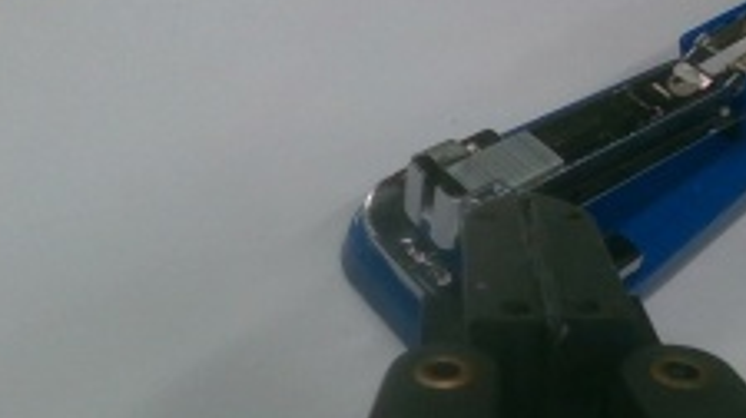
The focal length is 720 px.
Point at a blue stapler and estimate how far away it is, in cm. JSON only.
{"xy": [671, 147], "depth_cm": 17.7}
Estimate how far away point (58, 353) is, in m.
0.150
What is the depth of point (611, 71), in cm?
23.7
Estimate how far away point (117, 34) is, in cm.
22.7
